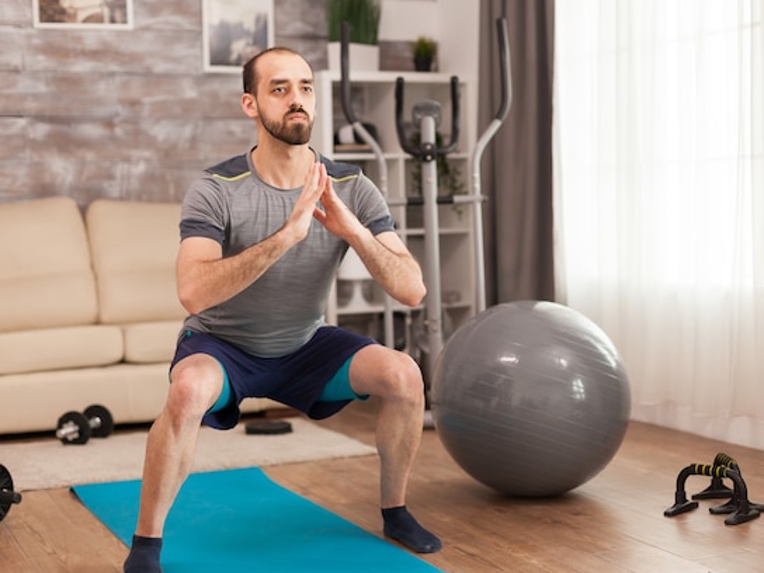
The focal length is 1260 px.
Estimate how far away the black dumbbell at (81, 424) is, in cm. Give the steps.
Opposite edges: (55, 433), (113, 417)
Actual size ≈ 22.6 cm
Apparent size = √((113 - 55)² + (433 - 417)²) = 60 px
Distance = focal length · actual size / apparent size = 1260 · 22.6 / 60 = 474.6 cm
